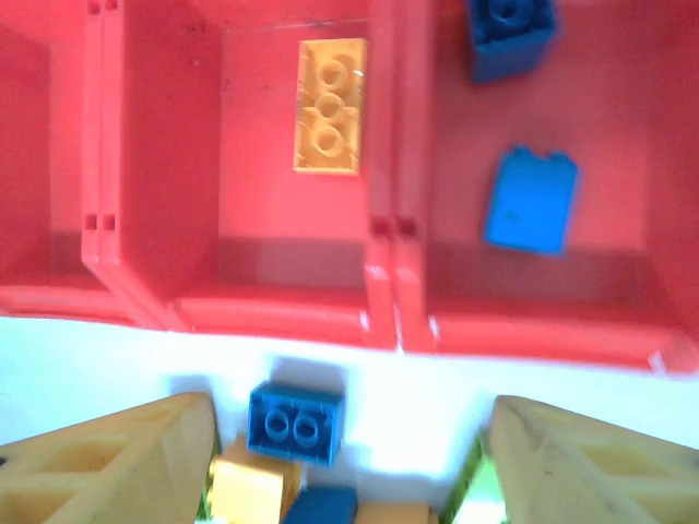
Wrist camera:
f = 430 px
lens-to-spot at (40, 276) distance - 250 mm
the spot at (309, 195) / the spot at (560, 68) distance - 139 mm
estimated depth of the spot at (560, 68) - 204 mm
